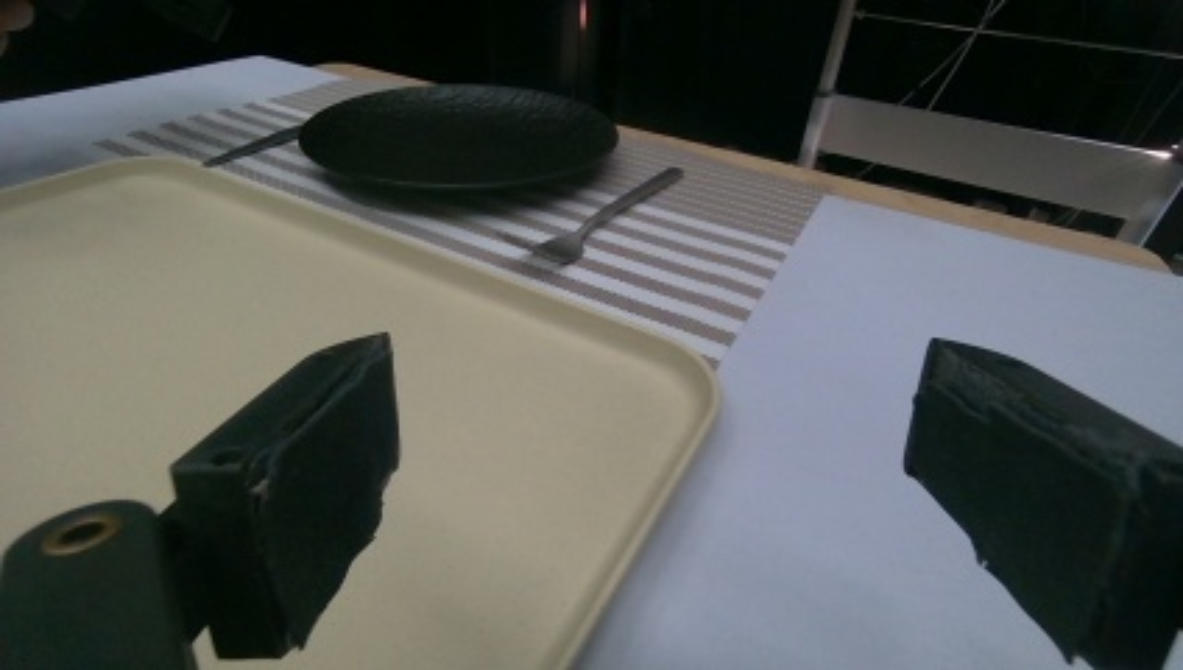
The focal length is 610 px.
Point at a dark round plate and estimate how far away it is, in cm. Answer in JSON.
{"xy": [450, 135], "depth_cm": 43.5}
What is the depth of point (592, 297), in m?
0.291
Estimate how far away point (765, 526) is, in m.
0.191
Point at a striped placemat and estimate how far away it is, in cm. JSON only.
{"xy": [676, 272], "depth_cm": 31.3}
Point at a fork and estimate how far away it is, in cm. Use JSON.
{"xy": [559, 249], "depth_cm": 32.1}
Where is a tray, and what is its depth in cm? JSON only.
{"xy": [182, 277], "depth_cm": 27.9}
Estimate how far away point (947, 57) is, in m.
1.575
